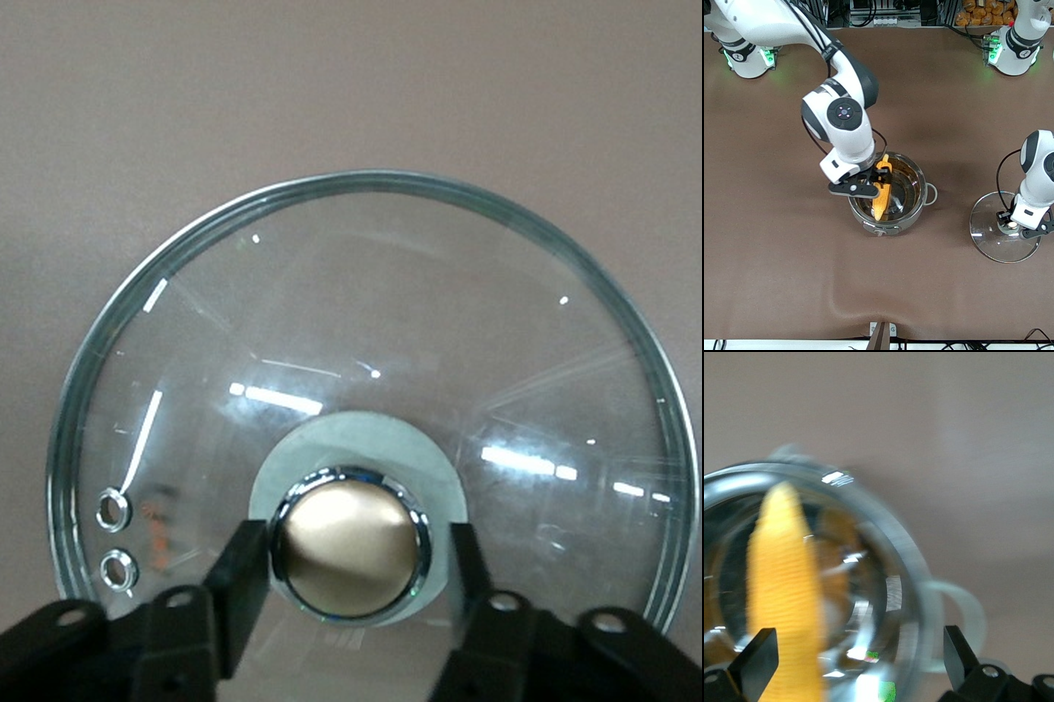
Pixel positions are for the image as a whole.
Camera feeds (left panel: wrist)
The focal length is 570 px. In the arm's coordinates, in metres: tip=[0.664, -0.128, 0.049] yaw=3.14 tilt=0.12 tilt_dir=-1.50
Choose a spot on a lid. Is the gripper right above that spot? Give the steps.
Lid: pixel (402, 324)
Where the gripper would land: (356, 571)
Offset right in the image ≈ 0.015 m
Offset up in the image ≈ 0.076 m
Image right, in the arm's axes = (cos(yaw), sin(yaw)) = (cos(3.14), sin(3.14)) = (-1.000, 0.002)
Image up, in the arm's axes = (-sin(yaw), cos(yaw)) = (-0.002, -1.000)
Move = offset right × image right + offset up × image up = 0.015 × (-1.000, 0.002) + 0.076 × (-0.002, -1.000) = (-0.015, -0.076) m
New position = tip + move = (0.664, -0.128) + (-0.015, -0.076) = (0.649, -0.204) m
Length of the move = √((-0.015)² + (-0.076)²) = 0.077 m
Lined up (within 0.02 m)? 0.077 ≥ 0.02, so no
